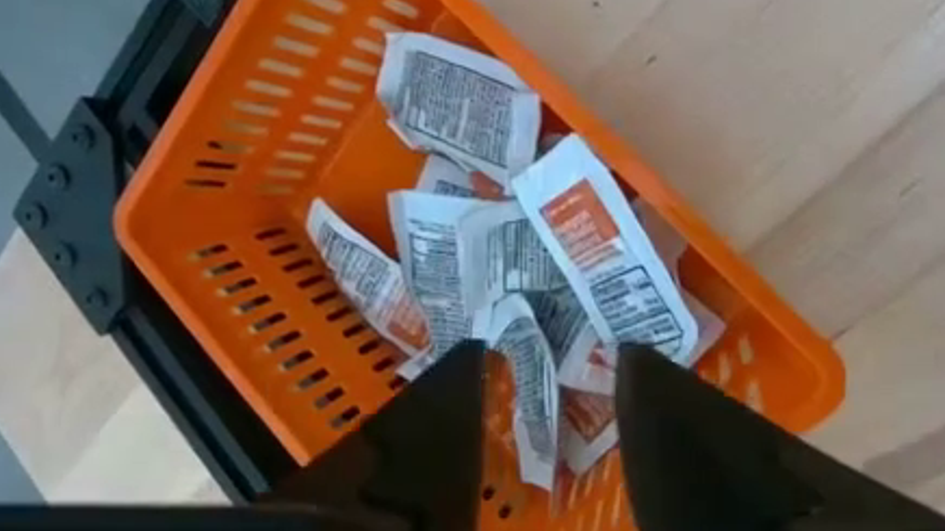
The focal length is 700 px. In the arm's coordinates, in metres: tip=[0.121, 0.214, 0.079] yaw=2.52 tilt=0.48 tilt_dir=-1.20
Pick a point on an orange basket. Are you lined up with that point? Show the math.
Orange basket: at (256, 185)
Spot straight below the gripper: (634, 314)
Offset right in the picture ≈ -0.117 m
Offset up in the picture ≈ 0.031 m
Picture right, in the arm's axes = (cos(yaw), sin(yaw)) = (cos(2.52), sin(2.52)) = (-0.813, 0.582)
Picture up, in the arm's axes = (-sin(yaw), cos(yaw)) = (-0.582, -0.813)
Move = offset right × picture right + offset up × picture up = -0.117 × (-0.813, 0.582) + 0.031 × (-0.582, -0.813) = (0.077, -0.093) m
New position = tip + move = (0.121, 0.214) + (0.077, -0.093) = (0.198, 0.121) m
Distance to move = √(0.077² + (-0.093)²) = 0.121 m
Lined up (within 0.02 m)? 0.121 ≥ 0.02, so no
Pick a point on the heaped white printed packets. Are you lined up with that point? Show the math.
Heaped white printed packets: at (503, 272)
Spot straight below the gripper: (634, 314)
Offset right in the picture ≈ -0.038 m
Offset up in the picture ≈ 0.007 m
Picture right, in the arm's axes = (cos(yaw), sin(yaw)) = (cos(2.52), sin(2.52)) = (-0.813, 0.582)
Picture up, in the arm's axes = (-sin(yaw), cos(yaw)) = (-0.582, -0.813)
Move = offset right × picture right + offset up × picture up = -0.038 × (-0.813, 0.582) + 0.007 × (-0.582, -0.813) = (0.027, -0.028) m
New position = tip + move = (0.121, 0.214) + (0.027, -0.028) = (0.148, 0.186) m
Distance to move = √(0.027² + (-0.028)²) = 0.039 m
Lined up (within 0.02 m)? 0.039 ≥ 0.02, so no
